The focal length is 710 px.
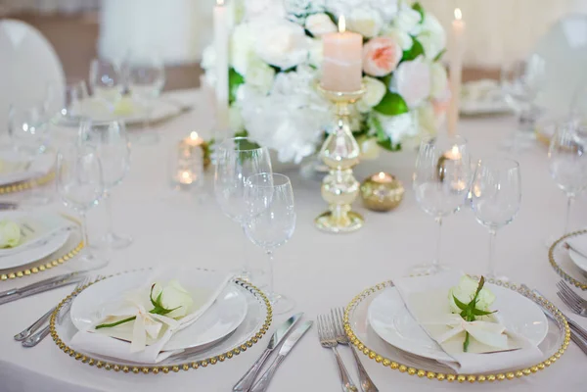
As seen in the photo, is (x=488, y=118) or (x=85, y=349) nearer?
(x=85, y=349)

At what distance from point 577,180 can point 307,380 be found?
792 mm

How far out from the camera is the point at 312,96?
5.37 ft

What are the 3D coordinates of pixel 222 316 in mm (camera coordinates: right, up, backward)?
(-113, -191, -1141)

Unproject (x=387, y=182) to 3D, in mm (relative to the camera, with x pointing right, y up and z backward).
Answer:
(218, 31, -1651)

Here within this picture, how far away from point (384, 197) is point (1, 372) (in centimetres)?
90

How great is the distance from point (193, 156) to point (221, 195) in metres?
0.46

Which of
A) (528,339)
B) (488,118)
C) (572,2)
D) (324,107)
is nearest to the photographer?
(528,339)

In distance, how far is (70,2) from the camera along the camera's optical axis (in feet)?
25.8

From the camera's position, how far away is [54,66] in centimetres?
281

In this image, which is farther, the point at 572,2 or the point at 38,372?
the point at 572,2

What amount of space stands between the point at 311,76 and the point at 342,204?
302 mm

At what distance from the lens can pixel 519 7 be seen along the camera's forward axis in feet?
18.9

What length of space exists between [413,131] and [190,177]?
1.84 feet

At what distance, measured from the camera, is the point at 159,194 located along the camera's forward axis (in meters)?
1.81

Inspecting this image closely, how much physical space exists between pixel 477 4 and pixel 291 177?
4.54 metres

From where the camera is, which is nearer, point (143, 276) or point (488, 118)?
point (143, 276)

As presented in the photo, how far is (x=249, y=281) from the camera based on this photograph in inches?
52.9

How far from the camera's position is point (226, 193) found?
133 cm

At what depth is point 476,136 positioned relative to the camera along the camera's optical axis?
2.23 m

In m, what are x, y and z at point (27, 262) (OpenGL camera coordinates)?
(-0.50, -0.12, -1.34)

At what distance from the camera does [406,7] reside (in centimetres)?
170

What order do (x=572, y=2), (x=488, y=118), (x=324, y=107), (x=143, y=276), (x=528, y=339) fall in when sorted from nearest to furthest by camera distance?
(x=528, y=339) < (x=143, y=276) < (x=324, y=107) < (x=488, y=118) < (x=572, y=2)
